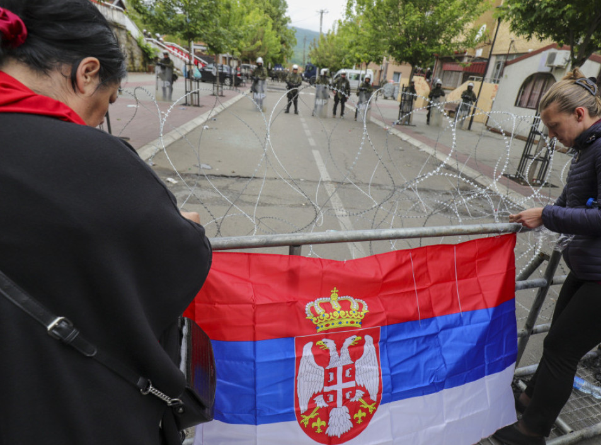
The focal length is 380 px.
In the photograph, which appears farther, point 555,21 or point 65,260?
point 555,21

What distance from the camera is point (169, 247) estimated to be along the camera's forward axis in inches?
34.5

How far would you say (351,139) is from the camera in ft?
41.4

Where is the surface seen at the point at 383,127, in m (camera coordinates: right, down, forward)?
(3.71, -4.25, 16.74)

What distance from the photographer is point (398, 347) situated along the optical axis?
1791 millimetres

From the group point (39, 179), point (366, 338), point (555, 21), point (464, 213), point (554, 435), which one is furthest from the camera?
point (555, 21)

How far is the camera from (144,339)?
86 centimetres

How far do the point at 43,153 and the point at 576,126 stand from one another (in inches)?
84.2

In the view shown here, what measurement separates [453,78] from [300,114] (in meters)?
18.2

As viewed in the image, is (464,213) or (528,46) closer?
(464,213)

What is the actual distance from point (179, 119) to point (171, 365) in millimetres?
12721

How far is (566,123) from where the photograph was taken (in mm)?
1816

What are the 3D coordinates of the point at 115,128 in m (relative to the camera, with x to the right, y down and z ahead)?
(-4.80, -2.45, 9.87)

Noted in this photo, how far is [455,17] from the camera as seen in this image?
51.5 feet

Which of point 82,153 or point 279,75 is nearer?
point 82,153

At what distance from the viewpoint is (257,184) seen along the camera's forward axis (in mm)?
6953

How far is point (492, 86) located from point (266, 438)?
22968mm

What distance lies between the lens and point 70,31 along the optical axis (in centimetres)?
86

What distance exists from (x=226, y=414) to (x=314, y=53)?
248 ft

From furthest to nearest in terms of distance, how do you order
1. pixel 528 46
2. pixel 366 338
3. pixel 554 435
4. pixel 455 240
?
1. pixel 528 46
2. pixel 455 240
3. pixel 554 435
4. pixel 366 338

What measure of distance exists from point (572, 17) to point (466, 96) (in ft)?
27.5

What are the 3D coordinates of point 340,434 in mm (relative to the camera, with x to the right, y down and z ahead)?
(183, 969, 1702)

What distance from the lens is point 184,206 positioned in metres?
5.22
